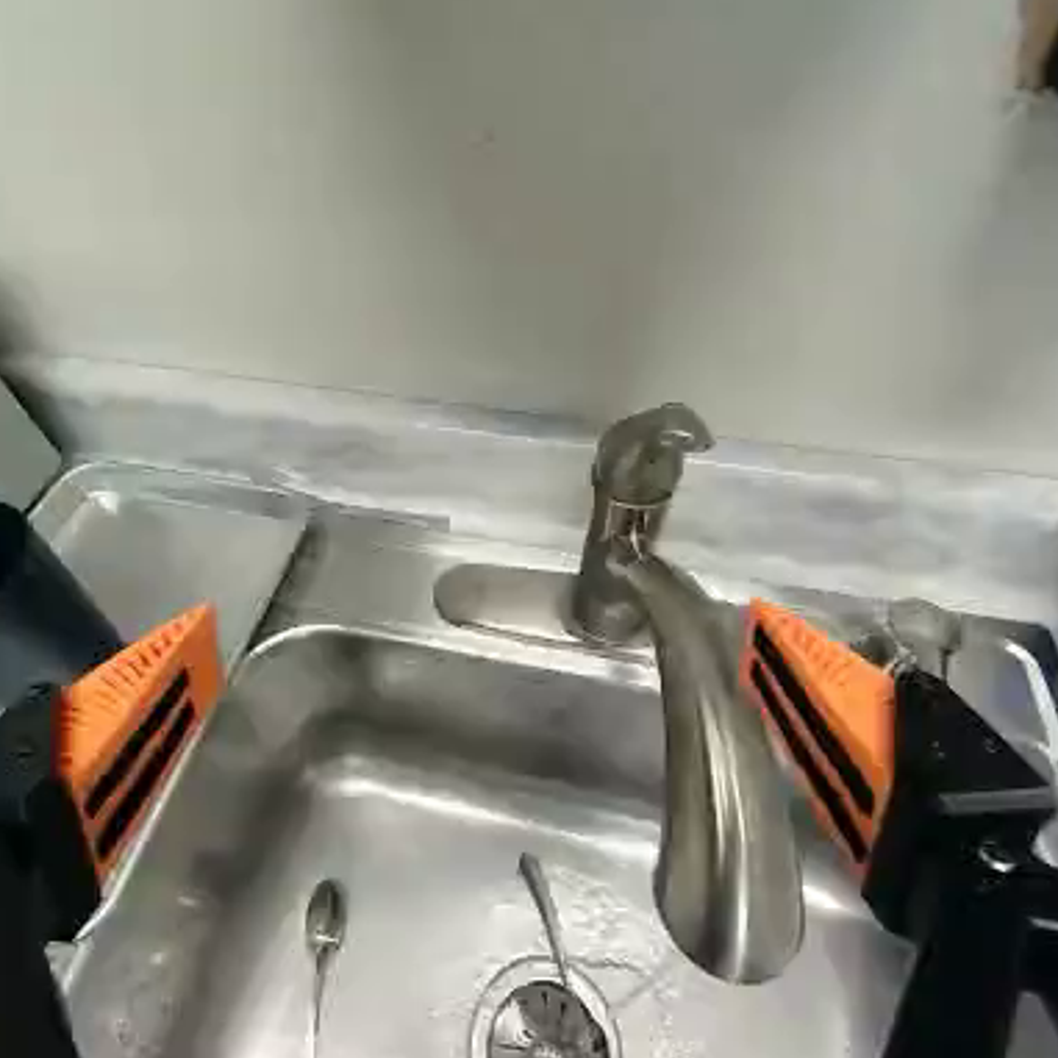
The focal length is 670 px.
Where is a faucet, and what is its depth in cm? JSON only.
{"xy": [731, 870], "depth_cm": 21.9}
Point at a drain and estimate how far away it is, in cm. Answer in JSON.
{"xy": [540, 1037], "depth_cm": 49.9}
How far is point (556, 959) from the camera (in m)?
0.528
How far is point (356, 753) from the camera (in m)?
0.605
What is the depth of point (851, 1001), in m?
0.486
